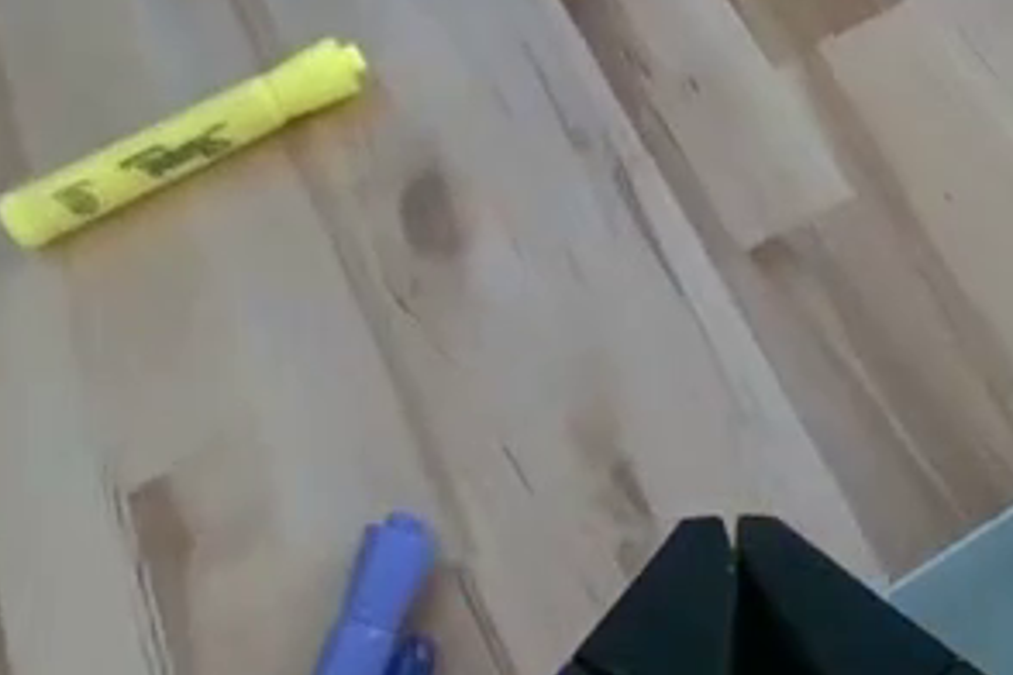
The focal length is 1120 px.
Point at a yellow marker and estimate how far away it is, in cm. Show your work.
Pixel: (149, 160)
Edge pixels: (5, 230), (365, 55)
Size in pixels = √((365 - 5)² + (230 - 55)²) = 400 px
Physical size ≈ 12.4 cm
Depth = focal length · physical size / size in pixels = 1120 · 12.4 / 400 = 34.7 cm
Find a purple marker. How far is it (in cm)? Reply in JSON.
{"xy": [394, 563], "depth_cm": 27.6}
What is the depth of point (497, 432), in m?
0.300
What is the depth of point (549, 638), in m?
0.276
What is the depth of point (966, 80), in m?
0.312
